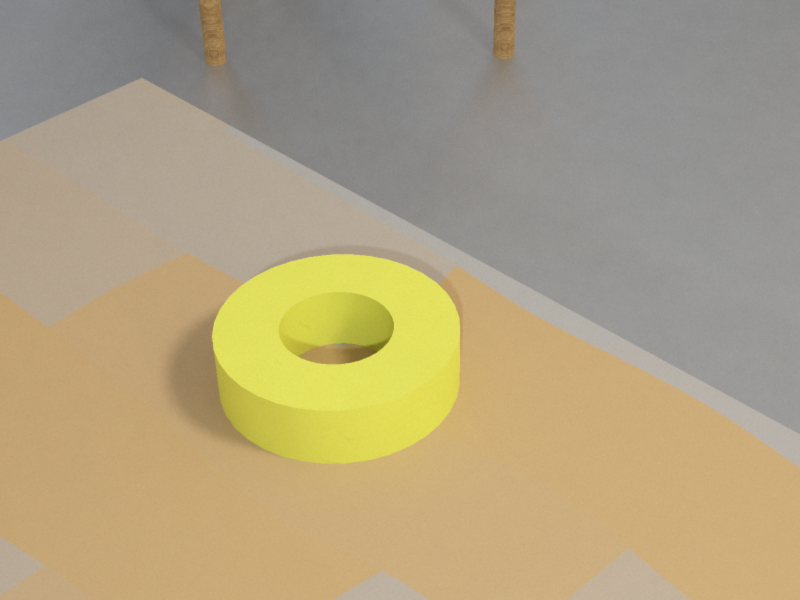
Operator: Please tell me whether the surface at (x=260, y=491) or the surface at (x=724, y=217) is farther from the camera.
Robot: the surface at (x=724, y=217)
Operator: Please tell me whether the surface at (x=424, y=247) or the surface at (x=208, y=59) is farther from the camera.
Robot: the surface at (x=208, y=59)
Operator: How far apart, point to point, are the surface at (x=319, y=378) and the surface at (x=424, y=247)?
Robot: 9.2 cm
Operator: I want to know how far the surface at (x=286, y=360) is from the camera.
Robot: 37.5 cm
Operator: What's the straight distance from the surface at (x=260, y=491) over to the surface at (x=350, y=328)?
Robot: 6.4 cm
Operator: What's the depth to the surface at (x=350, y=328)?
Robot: 40.7 cm
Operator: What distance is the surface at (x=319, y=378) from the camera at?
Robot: 36.9 cm
